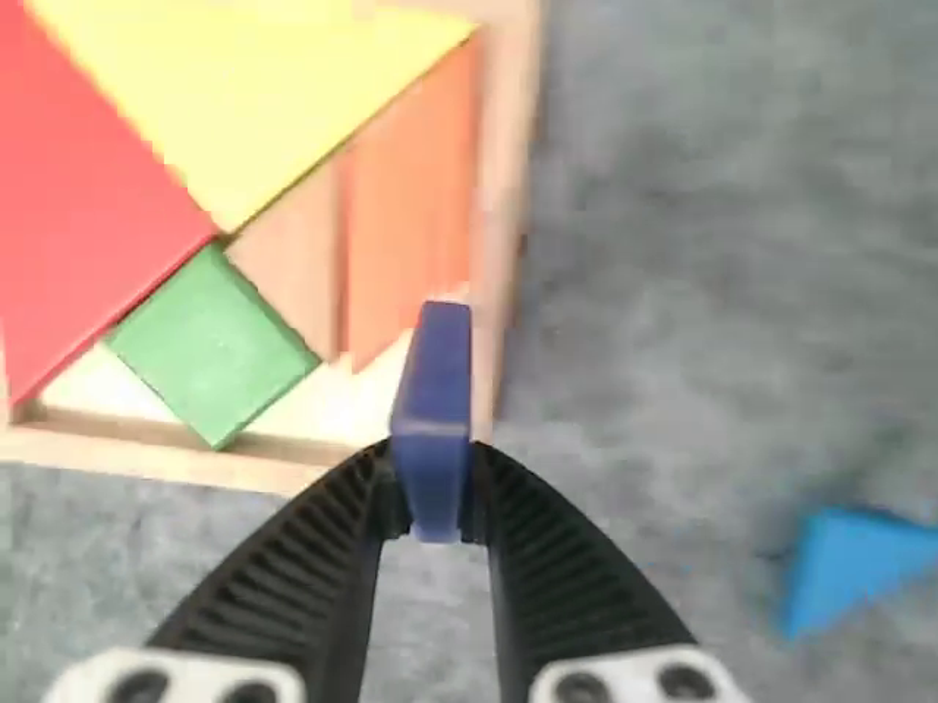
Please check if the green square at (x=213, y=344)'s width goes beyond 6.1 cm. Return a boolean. False
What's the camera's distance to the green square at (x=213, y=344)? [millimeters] It's roughly 151 mm from the lens.
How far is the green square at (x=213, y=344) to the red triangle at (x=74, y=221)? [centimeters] approx 3.9 cm
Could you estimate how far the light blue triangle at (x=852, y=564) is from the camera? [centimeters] I'd estimate 16.1 cm.
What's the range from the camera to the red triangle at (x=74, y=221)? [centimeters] Estimated at 14.4 cm.
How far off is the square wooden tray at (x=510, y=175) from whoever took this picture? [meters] Estimated at 0.142 m.
